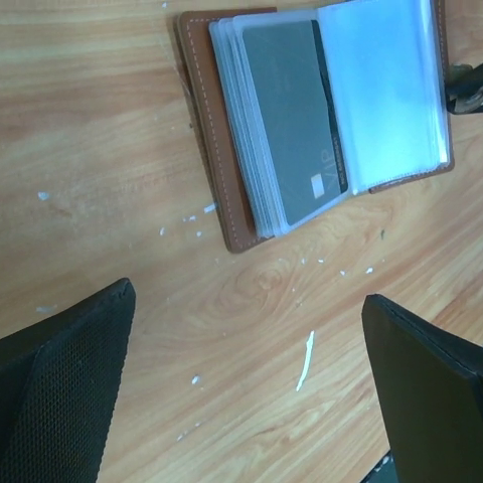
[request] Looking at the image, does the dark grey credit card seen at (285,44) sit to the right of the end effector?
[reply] yes
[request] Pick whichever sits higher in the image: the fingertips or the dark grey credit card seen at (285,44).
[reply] The dark grey credit card seen at (285,44) is higher in the image.
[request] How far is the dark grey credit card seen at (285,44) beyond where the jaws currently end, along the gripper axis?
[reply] Around 4.3 in to go.
